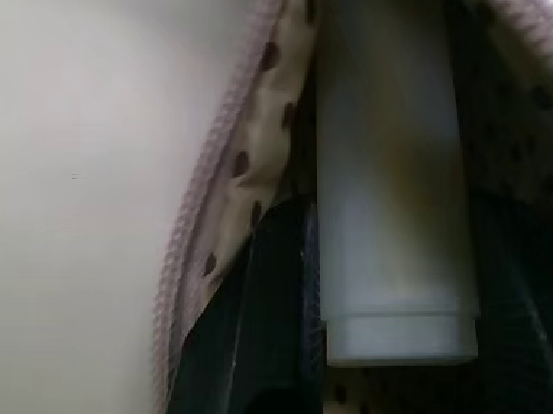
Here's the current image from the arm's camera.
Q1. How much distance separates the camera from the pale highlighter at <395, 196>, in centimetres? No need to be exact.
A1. Roughly 8 cm.

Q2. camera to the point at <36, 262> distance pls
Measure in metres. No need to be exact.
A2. Close to 0.10 m.

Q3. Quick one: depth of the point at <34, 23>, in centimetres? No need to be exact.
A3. Roughly 11 cm.

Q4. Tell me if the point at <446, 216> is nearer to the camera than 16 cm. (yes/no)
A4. Yes.

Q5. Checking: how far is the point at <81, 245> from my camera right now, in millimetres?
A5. Somewhere near 105 mm.

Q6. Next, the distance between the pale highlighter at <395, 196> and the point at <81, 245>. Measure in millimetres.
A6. Roughly 56 mm in a straight line.

